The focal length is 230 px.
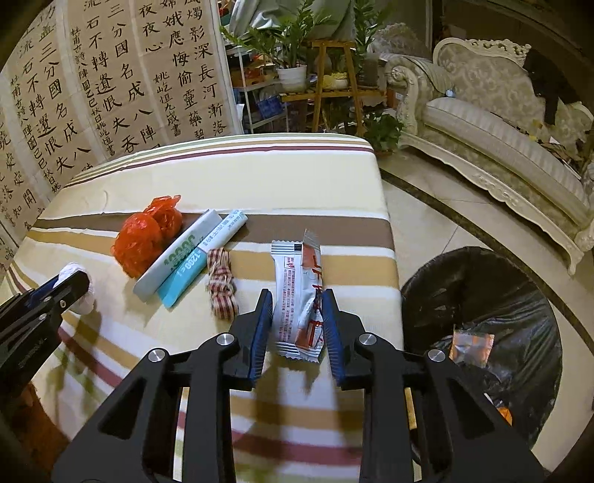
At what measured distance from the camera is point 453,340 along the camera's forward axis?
8.83 inches

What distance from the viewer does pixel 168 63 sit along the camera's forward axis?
1.942 feet

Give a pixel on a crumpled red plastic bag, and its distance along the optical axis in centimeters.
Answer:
[145,234], 13.9 centimeters

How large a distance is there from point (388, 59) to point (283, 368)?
5.524ft

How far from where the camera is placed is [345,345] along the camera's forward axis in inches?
2.96

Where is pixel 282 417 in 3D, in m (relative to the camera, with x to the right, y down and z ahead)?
(-0.008, 0.092, 0.092)

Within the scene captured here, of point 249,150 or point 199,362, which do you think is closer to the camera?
point 199,362

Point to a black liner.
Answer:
[482, 297]

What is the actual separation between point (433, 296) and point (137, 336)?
32.9 cm

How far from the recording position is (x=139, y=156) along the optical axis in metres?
0.342

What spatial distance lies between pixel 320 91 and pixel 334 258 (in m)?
1.083

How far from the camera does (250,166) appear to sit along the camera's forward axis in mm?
251

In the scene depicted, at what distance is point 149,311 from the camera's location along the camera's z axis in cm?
13.8

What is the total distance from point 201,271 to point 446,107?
1.477 m

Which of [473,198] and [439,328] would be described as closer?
[439,328]

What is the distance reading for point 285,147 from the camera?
0.276m

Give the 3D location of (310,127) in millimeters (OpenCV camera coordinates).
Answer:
(72, -679, 1268)

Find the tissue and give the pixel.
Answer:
(83, 303)

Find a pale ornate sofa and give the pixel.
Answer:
[501, 122]

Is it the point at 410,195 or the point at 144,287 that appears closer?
the point at 144,287

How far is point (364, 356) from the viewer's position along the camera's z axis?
7.0 centimetres
